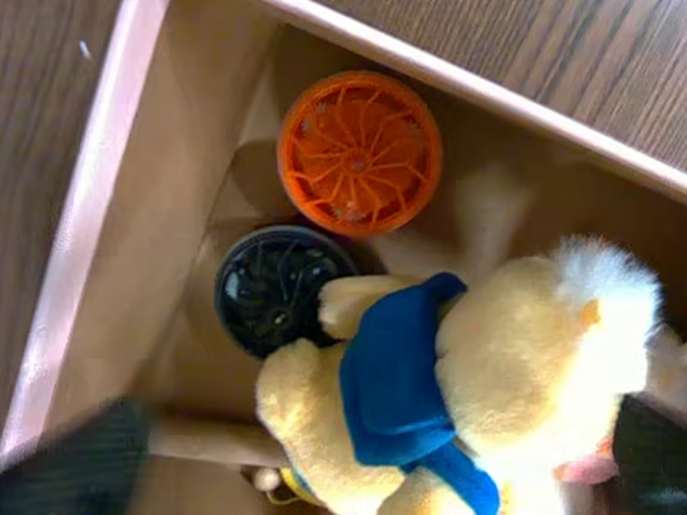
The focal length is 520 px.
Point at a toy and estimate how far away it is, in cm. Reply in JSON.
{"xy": [427, 418], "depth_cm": 12.6}
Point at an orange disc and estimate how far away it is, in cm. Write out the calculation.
Pixel: (359, 152)
Endpoints: (361, 72), (361, 235)
Size in the image = 235 − 72 = 163 px
Physical size ≈ 5.2 cm
Depth = focal length × physical size / size in the image = 520 × 5.2 / 163 = 16.6 cm
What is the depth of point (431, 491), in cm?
12.4
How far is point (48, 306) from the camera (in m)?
0.100
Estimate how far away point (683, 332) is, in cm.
17.7
